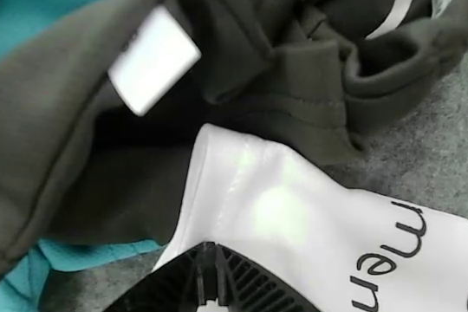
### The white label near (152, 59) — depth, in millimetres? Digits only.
70

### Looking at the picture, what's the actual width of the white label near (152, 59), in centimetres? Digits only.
1.1

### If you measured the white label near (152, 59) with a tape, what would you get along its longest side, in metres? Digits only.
0.016

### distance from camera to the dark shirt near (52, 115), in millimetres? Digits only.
70

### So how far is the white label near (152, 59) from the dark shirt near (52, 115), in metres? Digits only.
0.020

